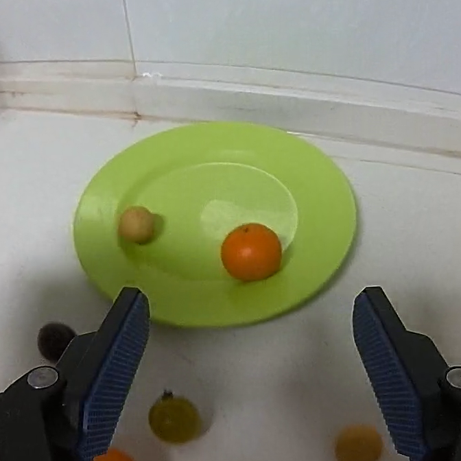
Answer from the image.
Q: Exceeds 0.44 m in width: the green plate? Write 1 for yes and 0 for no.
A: 0
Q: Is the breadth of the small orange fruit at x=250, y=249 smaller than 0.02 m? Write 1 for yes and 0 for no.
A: 0
